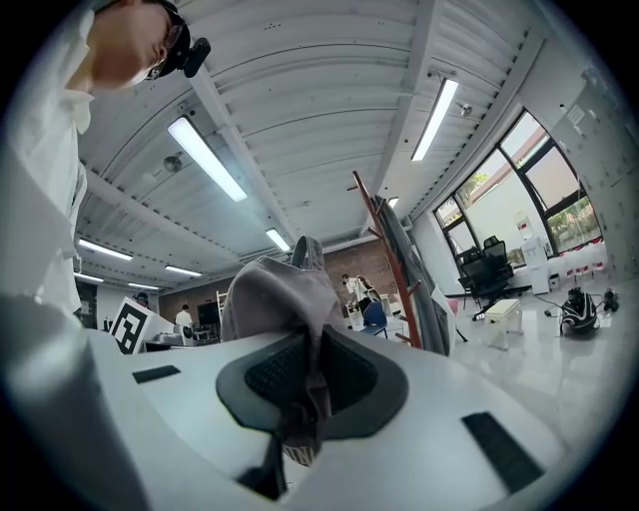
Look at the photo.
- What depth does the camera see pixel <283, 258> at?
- Around 465 centimetres
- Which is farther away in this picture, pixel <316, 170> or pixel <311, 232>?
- Pixel <311, 232>
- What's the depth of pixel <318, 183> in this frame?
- Around 246 centimetres
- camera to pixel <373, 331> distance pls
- Around 213 centimetres
